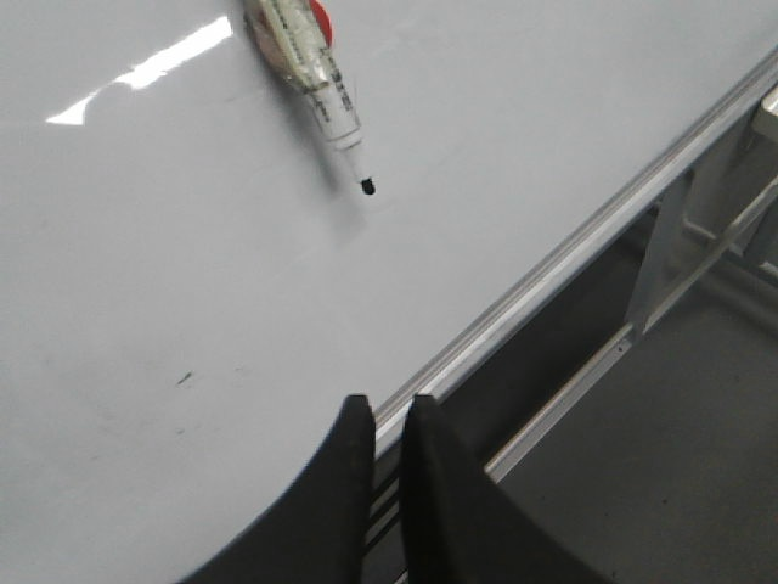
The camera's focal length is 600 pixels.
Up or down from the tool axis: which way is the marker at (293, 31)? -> Up.
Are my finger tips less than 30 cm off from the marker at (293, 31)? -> Yes.
